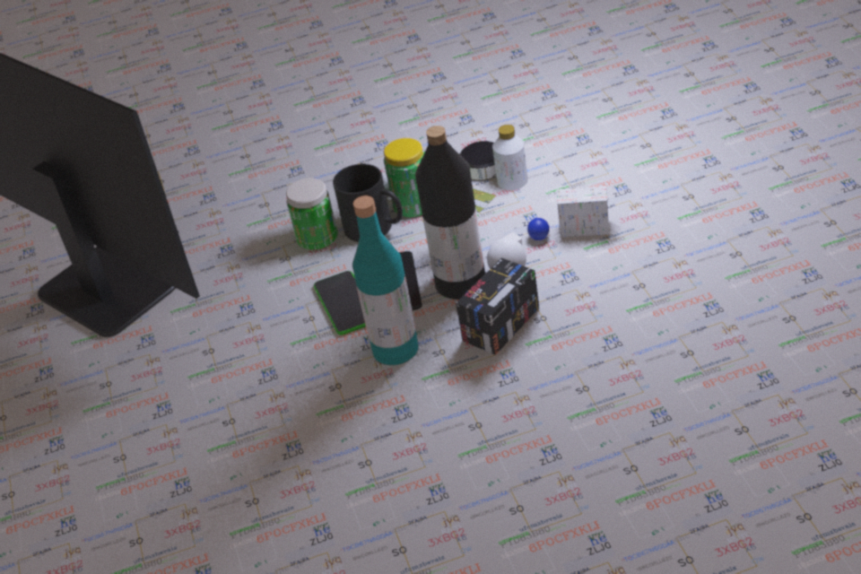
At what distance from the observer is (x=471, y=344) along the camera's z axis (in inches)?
83.84

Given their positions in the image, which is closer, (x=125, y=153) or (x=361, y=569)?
(x=361, y=569)

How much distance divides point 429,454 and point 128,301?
66.6 centimetres

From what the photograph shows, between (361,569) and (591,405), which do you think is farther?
(591,405)

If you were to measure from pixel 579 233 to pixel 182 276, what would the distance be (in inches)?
26.74

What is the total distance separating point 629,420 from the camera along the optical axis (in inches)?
77.35

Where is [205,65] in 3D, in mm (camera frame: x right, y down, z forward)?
(-491, -485, 2906)

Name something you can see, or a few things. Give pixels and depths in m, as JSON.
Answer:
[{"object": "box", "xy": [583, 212], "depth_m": 2.259}, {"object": "bottle", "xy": [449, 216], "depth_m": 2.101}]

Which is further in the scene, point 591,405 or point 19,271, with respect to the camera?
point 19,271

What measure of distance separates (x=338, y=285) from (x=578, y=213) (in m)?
0.426

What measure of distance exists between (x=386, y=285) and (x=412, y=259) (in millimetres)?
292

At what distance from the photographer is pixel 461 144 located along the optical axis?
254.8 cm

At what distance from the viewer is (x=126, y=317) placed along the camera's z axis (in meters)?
2.287

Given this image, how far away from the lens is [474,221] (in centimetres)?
214.1

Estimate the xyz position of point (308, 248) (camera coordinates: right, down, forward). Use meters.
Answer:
(-0.216, -0.068, 2.362)

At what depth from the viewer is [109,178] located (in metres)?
2.068

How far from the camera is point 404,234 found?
236.6 cm

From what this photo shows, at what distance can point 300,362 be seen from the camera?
7.072 ft
